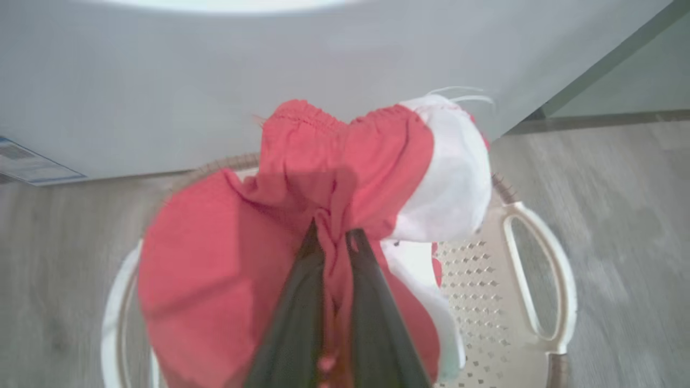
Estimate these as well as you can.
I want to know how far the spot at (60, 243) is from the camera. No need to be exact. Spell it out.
thirty-four centimetres

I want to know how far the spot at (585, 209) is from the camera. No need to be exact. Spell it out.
forty-two centimetres

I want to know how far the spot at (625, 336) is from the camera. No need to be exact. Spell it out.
thirty-five centimetres

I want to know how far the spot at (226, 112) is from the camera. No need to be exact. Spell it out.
twenty-three centimetres

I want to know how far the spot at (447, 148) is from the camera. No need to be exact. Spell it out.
nine centimetres

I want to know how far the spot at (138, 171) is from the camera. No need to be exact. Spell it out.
thirty-two centimetres

